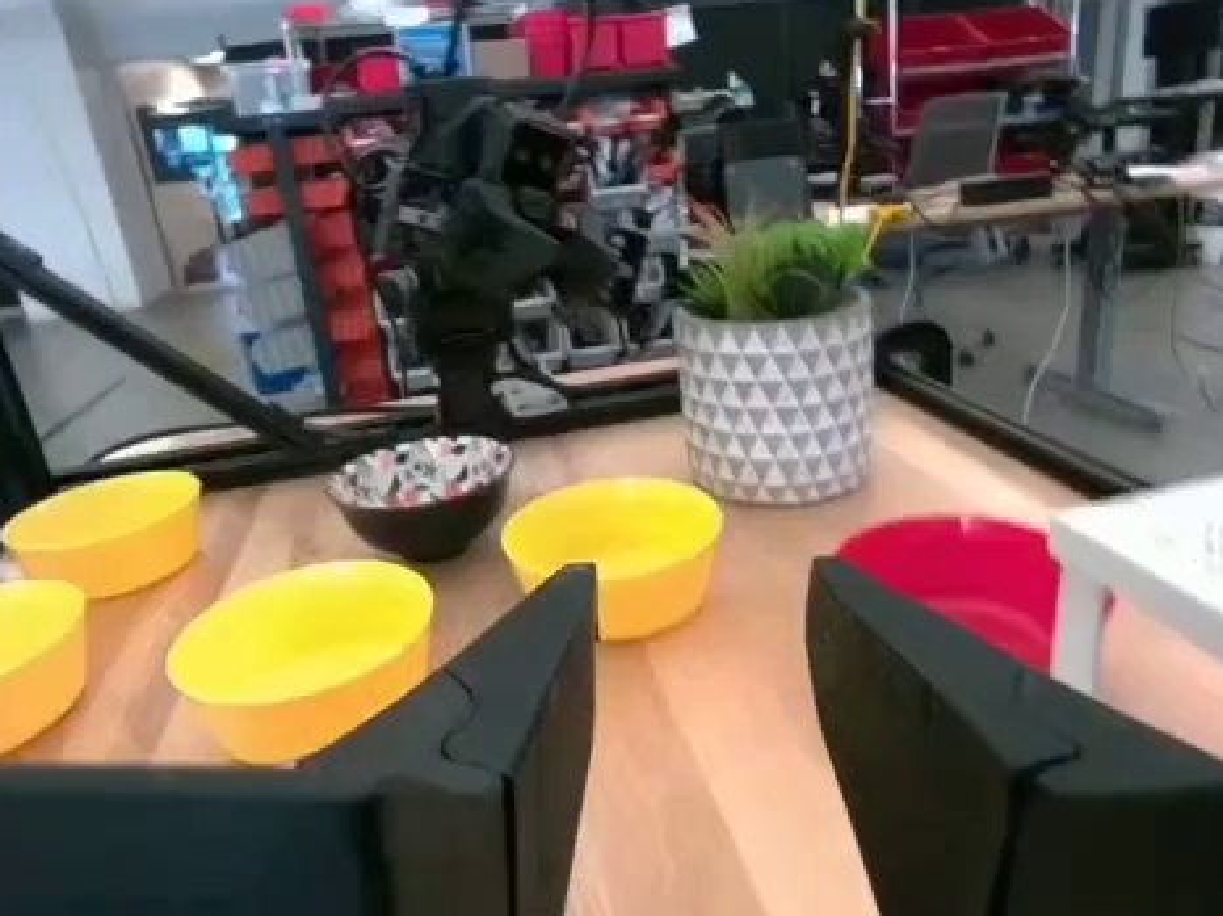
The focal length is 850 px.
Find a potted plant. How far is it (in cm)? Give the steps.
Position in the image: (775, 311)
Edge pixels: (774, 227), (774, 502)
Apparent span = 502 - 227 = 275 px
Physical span ≈ 17.7 cm
Distance from the camera = focal length * physical span / apparent span = 850 * 17.7 / 275 = 54.7 cm
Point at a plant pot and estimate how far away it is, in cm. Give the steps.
Position in the image: (775, 376)
Edge pixels: (683, 413), (868, 393)
Apparent span = sqrt((868 - 683)^2 + (413 - 393)^2) = 186 px
Physical span ≈ 12.1 cm
Distance from the camera = focal length * physical span / apparent span = 850 * 12.1 / 186 = 55.3 cm
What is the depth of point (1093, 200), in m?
2.62
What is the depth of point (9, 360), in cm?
65.9
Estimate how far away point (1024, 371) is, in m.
3.32
